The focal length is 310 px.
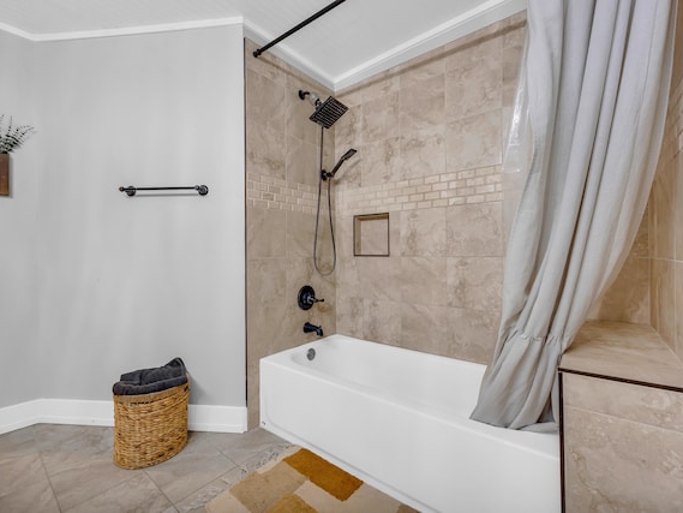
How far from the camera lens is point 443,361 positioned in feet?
5.69

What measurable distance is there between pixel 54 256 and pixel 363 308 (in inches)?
76.6

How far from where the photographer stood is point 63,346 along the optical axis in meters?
1.76

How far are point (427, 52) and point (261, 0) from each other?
101 cm

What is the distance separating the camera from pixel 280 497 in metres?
1.24

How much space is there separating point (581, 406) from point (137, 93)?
2.44m

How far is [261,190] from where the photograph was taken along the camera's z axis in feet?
6.03

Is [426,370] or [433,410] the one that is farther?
[426,370]

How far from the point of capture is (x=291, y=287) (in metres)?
2.02

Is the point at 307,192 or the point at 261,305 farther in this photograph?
the point at 307,192

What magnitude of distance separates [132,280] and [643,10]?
2.34 m

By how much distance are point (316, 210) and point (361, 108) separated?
81cm

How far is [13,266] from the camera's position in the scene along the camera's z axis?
168cm

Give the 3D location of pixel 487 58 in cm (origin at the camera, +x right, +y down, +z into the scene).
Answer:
(80, -108, 171)

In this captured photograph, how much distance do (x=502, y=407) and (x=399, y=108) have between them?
1.79 m

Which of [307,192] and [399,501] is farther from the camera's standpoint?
[307,192]

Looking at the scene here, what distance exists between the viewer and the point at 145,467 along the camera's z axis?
1.40 m

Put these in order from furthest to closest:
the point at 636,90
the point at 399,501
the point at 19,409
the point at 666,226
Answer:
the point at 19,409 > the point at 399,501 > the point at 666,226 > the point at 636,90

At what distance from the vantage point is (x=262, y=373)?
69.9 inches

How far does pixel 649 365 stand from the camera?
0.86 meters

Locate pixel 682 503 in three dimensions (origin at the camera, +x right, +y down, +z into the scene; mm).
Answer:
(775, 564, 728)

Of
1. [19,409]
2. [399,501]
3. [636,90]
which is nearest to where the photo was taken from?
[636,90]

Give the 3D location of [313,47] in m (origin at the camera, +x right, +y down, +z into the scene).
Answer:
(-0.18, -1.36, 2.00)
